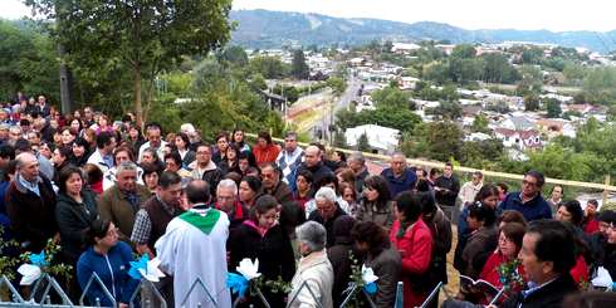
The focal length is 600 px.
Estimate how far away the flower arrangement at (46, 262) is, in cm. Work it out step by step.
Edges: (22, 252), (73, 278)
Real size ≈ 33.0 cm
Apparent size = √((73 - 22)² + (278 - 252)²) = 57 px
Depth = focal length · real size / apparent size = 600 · 33.0 / 57 = 347.4 cm
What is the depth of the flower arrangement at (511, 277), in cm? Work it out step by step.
Edges: (508, 260), (514, 290)
Real size ≈ 16.5 cm
Apparent size = √((514 - 508)² + (290 - 260)²) = 31 px
Depth = focal length · real size / apparent size = 600 · 16.5 / 31 = 319.4 cm
